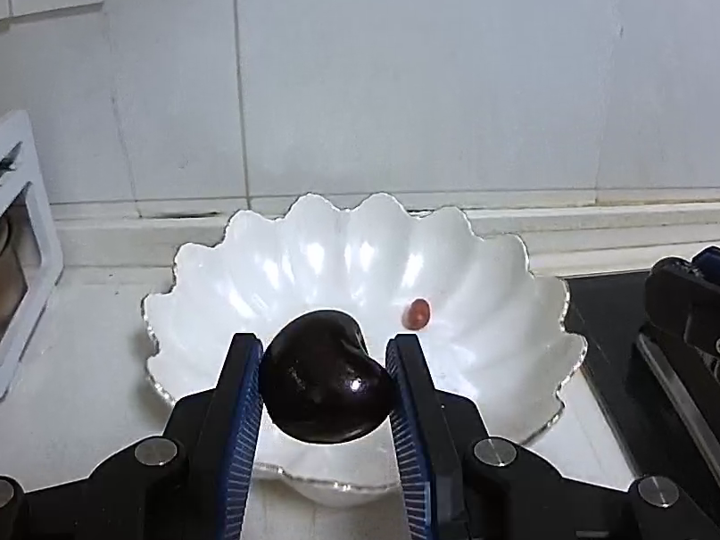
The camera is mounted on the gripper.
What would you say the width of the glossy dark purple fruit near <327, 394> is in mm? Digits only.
24

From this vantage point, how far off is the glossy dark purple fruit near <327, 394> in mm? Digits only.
104

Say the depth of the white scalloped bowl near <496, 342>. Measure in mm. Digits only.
383

